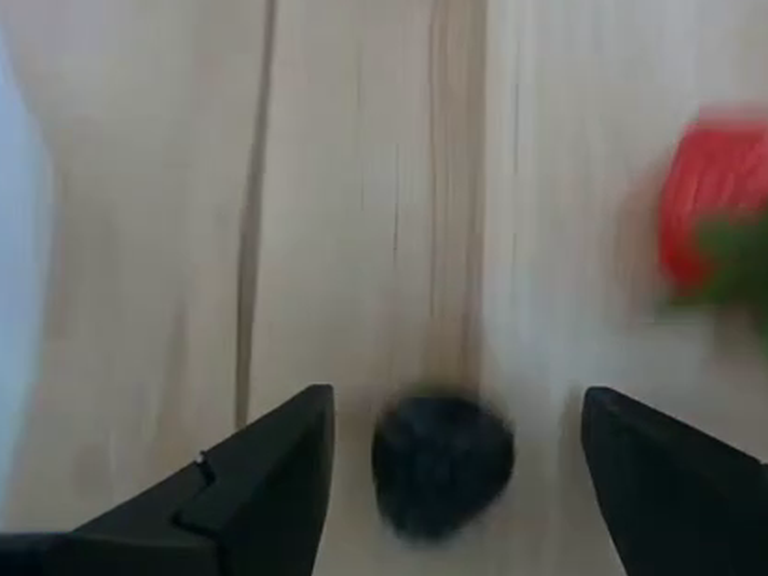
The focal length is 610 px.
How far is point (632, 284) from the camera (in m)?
0.112
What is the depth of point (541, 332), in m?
0.111
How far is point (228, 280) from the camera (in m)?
0.113
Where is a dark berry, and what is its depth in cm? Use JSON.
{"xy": [440, 463], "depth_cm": 9.1}
